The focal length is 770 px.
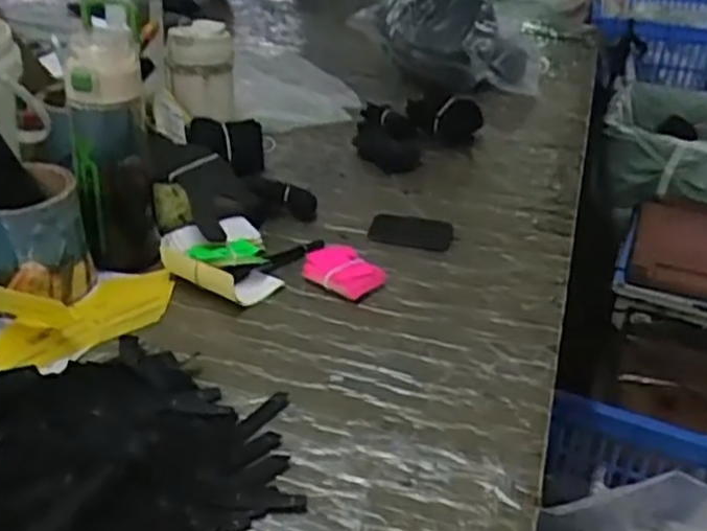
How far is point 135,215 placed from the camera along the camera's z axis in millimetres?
737

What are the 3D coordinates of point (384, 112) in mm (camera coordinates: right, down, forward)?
(44, -213, 1078)

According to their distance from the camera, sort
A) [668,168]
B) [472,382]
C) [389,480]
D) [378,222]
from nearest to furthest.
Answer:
[389,480], [472,382], [378,222], [668,168]

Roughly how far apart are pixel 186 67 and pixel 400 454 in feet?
1.90

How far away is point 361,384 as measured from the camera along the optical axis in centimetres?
61.2

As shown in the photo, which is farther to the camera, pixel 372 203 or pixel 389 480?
pixel 372 203

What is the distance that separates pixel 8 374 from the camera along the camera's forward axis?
22.51 inches

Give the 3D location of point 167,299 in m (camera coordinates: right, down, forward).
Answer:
(-0.165, 0.030, 0.685)

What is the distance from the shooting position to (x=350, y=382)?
2.014 ft

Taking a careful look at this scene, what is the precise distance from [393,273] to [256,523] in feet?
1.07

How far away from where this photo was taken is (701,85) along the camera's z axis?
1.75 metres

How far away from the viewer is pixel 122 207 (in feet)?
2.38

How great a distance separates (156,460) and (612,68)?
1.43 metres

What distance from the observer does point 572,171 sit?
1000mm

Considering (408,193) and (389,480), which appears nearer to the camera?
(389,480)

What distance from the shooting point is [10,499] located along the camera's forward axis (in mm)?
459

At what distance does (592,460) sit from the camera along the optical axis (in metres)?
0.86

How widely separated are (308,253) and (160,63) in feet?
1.07

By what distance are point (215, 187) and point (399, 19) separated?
0.58 metres

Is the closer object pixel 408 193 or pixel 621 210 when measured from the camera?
pixel 408 193

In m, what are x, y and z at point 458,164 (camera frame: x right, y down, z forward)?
(0.137, -0.131, 1.007)

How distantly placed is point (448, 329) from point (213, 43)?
471 mm

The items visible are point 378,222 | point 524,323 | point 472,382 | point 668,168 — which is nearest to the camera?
point 472,382
